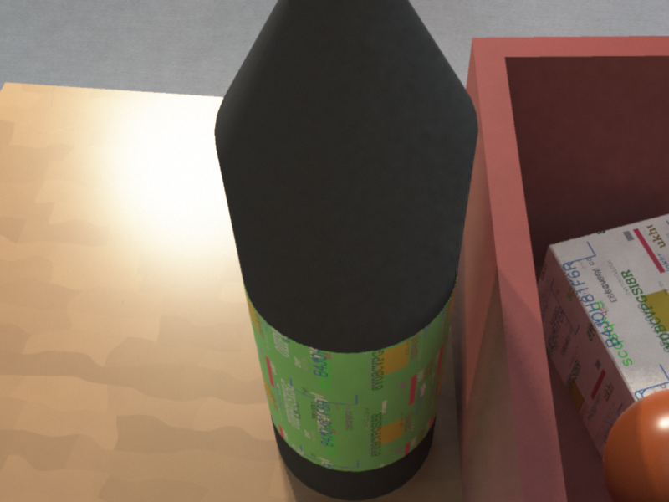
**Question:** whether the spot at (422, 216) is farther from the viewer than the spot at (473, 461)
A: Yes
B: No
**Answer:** B: No

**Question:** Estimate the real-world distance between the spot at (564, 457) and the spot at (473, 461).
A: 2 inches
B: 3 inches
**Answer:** B: 3 inches

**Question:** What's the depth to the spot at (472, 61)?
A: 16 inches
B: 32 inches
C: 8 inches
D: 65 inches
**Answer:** A: 16 inches

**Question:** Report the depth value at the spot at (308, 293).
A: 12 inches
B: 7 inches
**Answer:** A: 12 inches

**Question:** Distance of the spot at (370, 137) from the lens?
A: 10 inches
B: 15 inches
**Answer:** A: 10 inches

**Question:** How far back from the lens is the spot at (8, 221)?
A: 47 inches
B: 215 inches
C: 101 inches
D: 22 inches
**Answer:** D: 22 inches

